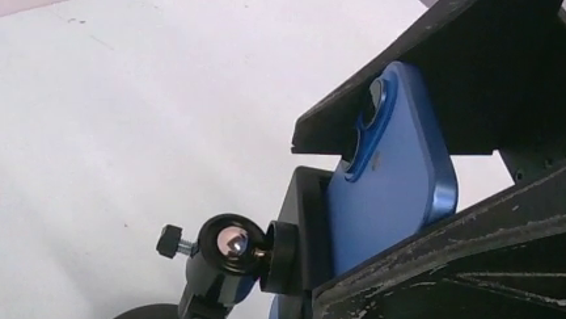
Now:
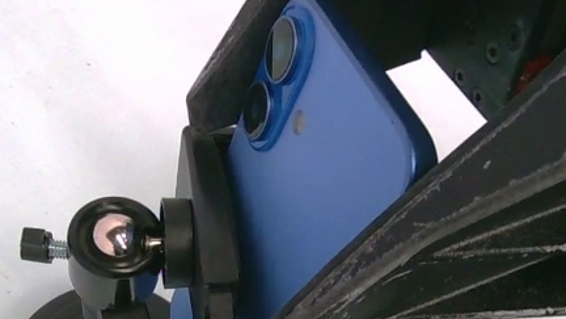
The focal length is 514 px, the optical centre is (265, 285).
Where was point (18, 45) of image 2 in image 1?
[55, 212]
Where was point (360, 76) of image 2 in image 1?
moved
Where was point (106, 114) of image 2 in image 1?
[146, 286]
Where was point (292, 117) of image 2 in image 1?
moved
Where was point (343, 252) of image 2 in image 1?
moved
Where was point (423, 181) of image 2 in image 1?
moved
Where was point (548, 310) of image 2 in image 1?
moved
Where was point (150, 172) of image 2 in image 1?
out of view
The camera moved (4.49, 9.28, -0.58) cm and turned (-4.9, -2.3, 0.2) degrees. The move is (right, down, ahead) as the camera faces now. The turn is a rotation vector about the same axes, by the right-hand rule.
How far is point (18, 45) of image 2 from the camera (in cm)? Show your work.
Same point in image 1: (55, 212)
Lens distortion: small
With the camera's turn undone = (55, 212) rotated by (4.9, 2.3, -0.2) degrees = (75, 169)
Shift in y = 169 - 45 = 124 px
Pixels from centre = 169 - 285 = -116 px
Depth = (focal length * move down - pixels from centre * move ahead) / shift = (514 * 9.28 - (-116) * (-0.58)) / 124 = (4769.92 - 67.28) / 124 = 4702.64 / 124 = 37.9 cm
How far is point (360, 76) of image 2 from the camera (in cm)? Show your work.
Same point in image 1: it moved, so can't triangulate
Estimated depth ≈ 10.1 cm
